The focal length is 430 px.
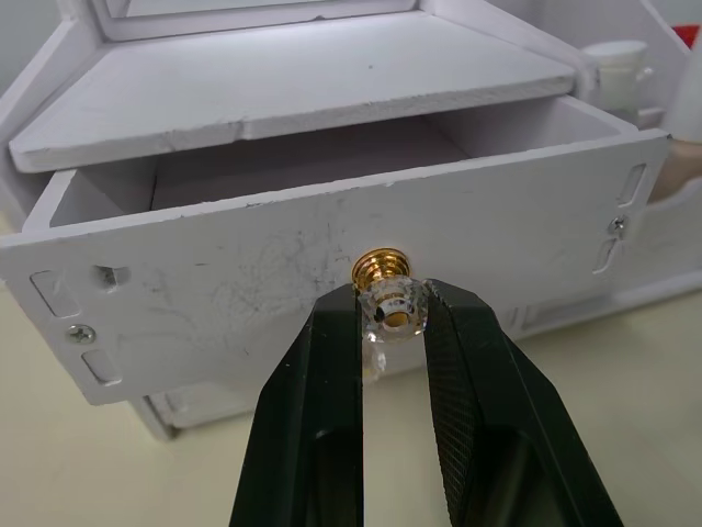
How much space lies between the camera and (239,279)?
0.092 metres

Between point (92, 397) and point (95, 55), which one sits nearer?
point (92, 397)

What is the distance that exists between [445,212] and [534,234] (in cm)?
2.9

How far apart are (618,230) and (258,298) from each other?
3.80 inches

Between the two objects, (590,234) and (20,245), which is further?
(590,234)

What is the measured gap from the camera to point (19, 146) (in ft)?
0.340

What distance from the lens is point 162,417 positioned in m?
0.164

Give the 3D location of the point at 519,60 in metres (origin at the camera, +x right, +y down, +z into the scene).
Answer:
(0.057, -0.068, 0.146)

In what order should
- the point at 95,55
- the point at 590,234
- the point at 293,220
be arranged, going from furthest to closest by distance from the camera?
1. the point at 95,55
2. the point at 590,234
3. the point at 293,220

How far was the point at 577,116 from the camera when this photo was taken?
0.128m

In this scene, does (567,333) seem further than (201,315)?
Yes

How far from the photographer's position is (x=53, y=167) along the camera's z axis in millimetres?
105

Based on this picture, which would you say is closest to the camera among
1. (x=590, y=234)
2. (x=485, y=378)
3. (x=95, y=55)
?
(x=485, y=378)

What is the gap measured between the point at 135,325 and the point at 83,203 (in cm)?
3.9

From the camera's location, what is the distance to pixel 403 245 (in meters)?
0.097

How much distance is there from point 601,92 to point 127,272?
157 millimetres

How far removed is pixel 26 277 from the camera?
0.084 meters

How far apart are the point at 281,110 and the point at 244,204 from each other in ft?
0.155

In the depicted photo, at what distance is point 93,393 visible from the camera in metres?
0.105

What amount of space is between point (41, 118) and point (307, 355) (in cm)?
11.2

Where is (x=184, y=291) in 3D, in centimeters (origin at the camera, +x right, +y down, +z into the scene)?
(-3.5, 0.6, 9.1)

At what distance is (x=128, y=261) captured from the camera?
83 millimetres

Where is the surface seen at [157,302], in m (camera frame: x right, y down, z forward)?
(-0.041, 0.009, 0.091)
